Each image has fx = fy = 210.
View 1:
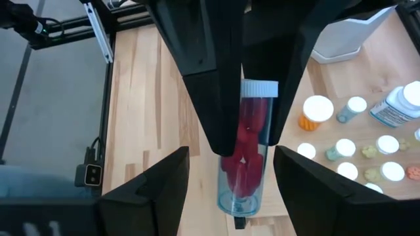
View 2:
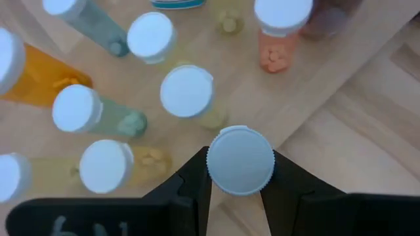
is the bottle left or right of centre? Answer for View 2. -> left
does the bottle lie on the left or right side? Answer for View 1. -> right
